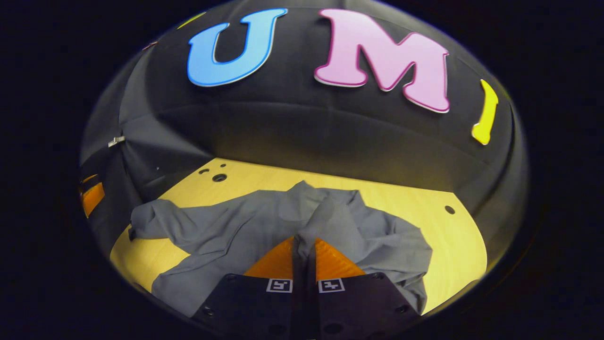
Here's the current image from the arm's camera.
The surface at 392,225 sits 0.287 meters from the camera.
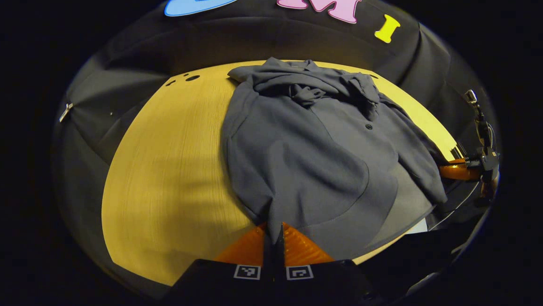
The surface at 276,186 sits 0.154 meters from the camera.
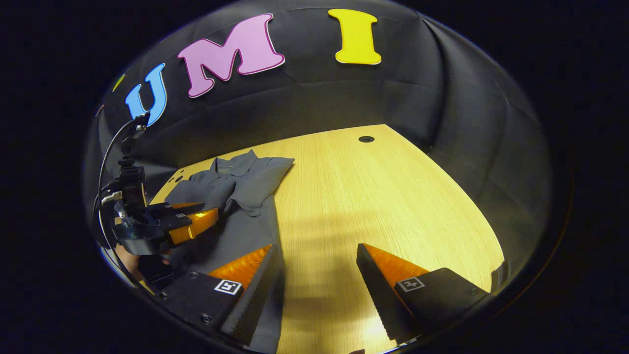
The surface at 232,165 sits 0.520 meters from the camera.
